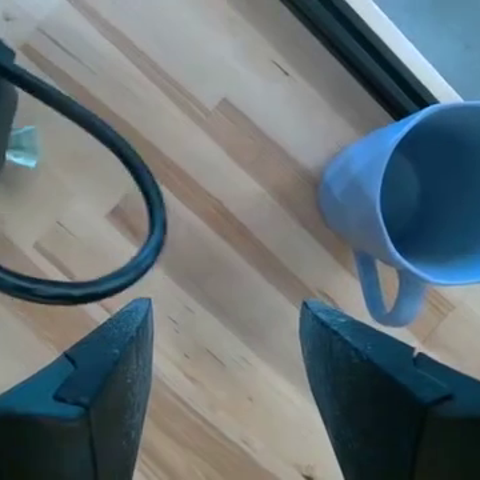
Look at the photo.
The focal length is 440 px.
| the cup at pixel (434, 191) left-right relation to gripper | Right |
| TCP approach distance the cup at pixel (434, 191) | 16.8cm |
